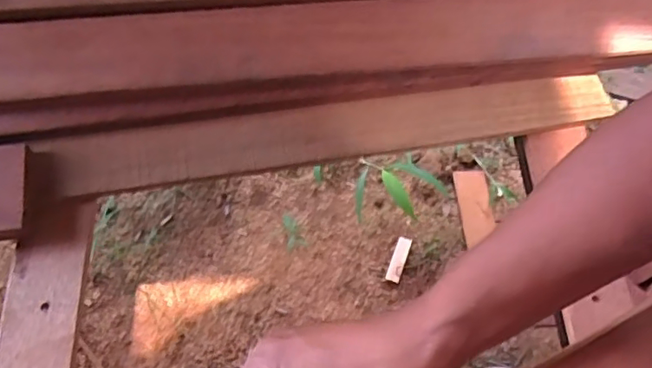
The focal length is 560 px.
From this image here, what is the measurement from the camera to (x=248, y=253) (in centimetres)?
130.9

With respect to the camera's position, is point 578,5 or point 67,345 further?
point 578,5

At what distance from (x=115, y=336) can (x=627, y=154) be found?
1166 mm

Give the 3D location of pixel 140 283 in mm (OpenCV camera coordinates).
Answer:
(-416, 223, 1260)

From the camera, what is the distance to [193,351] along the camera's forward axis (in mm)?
1215

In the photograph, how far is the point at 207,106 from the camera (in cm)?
54.2

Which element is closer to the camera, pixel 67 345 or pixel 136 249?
pixel 67 345

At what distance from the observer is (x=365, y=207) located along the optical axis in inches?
53.99

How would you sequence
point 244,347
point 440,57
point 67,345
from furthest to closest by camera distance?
point 244,347 > point 440,57 > point 67,345

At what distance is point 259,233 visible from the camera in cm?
133.2

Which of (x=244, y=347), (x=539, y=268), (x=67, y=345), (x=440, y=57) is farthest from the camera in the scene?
(x=244, y=347)

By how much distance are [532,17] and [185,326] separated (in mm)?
970

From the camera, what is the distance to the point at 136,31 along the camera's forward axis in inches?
20.81

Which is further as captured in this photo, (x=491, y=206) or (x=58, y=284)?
(x=491, y=206)

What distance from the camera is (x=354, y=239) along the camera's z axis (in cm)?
130.2

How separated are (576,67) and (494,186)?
0.79m

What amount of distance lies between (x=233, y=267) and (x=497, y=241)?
1.03 metres

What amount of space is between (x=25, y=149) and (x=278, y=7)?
0.902ft

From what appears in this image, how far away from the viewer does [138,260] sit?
128.2cm

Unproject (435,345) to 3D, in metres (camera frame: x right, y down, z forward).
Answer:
(0.057, 0.084, 0.294)

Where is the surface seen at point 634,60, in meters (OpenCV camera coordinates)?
(0.310, -0.124, 0.564)

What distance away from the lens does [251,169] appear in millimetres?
538

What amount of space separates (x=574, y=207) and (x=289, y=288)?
3.318 feet
